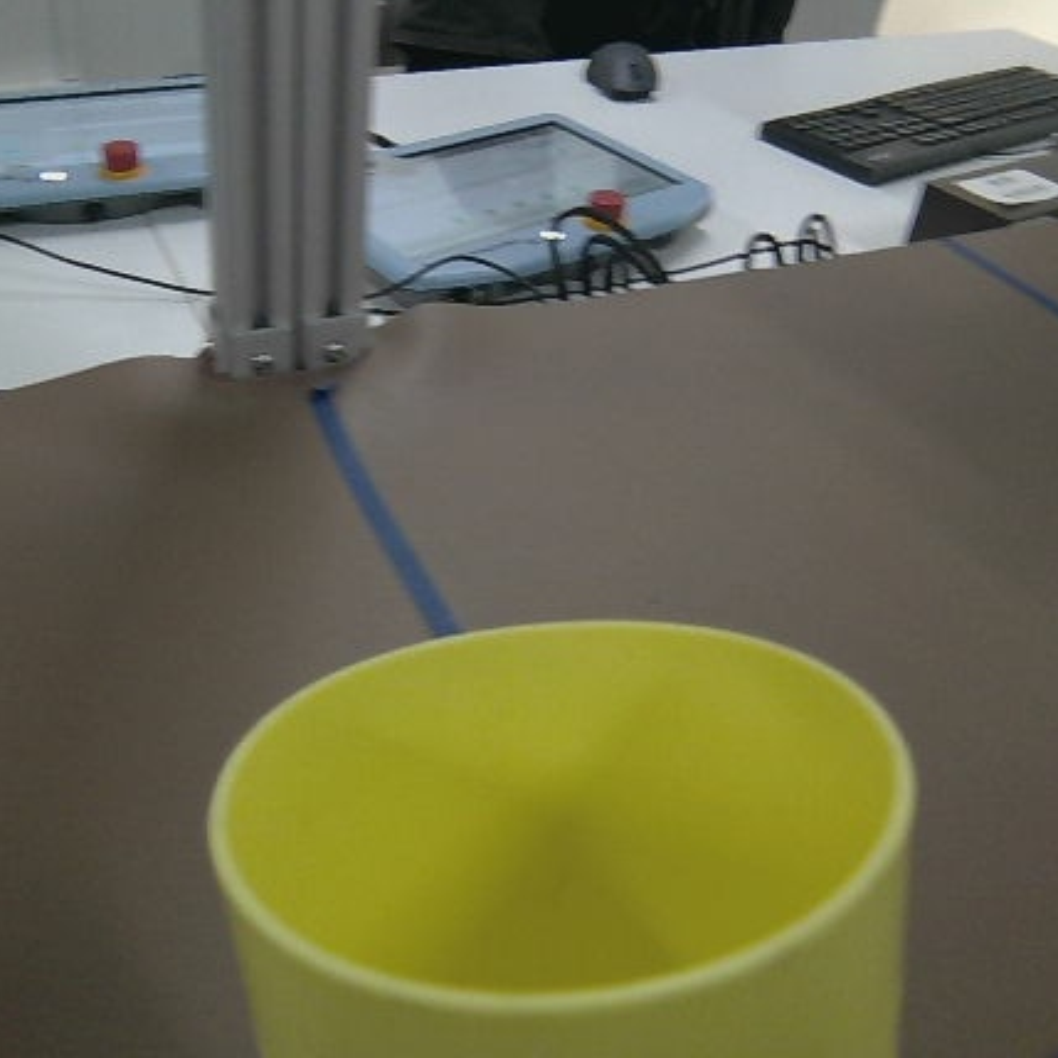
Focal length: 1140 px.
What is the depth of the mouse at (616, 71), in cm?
110.8
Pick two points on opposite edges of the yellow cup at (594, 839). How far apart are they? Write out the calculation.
True size ~ 7.0 cm
Edges: (210, 839), (906, 839)
Size in the image = 906 - 210 = 696 px
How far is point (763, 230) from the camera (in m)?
0.880
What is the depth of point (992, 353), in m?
0.564
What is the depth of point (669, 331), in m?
0.561
